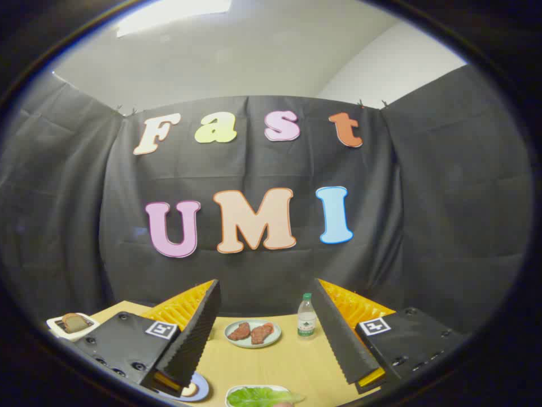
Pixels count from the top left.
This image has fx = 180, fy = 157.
In terms of distance to the camera, which is greater: the point at (302, 213) or the pale plate located at (252, 334)?
A. the point at (302, 213)
B. the pale plate located at (252, 334)
A
What's the range from the camera to the point at (345, 179)?
A. 86.6 cm
B. 163.3 cm
A
how far is it the point at (114, 193) to the point at (215, 159)
A. 61.4 cm
B. 39.1 cm
C. 96.2 cm
A
